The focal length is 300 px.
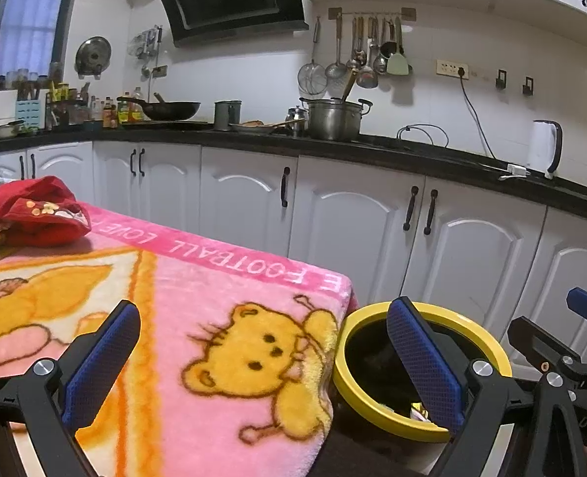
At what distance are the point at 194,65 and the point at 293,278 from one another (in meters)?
1.72

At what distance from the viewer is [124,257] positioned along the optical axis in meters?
0.42

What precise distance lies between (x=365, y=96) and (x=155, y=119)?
104.3 centimetres

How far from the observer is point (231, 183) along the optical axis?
40.92 inches

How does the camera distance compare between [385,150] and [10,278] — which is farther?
[385,150]

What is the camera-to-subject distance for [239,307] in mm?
352

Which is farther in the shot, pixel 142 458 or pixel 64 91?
pixel 64 91

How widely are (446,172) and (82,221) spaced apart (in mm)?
832

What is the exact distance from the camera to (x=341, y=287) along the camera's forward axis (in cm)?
43.8

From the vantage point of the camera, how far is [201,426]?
188 millimetres

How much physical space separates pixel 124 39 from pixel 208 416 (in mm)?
2575

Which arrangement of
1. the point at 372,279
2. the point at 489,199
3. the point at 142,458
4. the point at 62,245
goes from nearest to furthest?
1. the point at 142,458
2. the point at 62,245
3. the point at 489,199
4. the point at 372,279

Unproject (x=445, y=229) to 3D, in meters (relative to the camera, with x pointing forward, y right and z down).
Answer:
(0.783, 0.431, -0.021)

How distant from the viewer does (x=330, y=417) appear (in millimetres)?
247

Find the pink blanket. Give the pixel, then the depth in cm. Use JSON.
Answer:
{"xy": [211, 284], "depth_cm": 39.7}

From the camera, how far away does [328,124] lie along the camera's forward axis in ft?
3.75

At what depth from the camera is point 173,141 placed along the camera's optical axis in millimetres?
1102

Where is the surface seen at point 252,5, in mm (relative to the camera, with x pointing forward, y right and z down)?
(1202, -173, -1180)
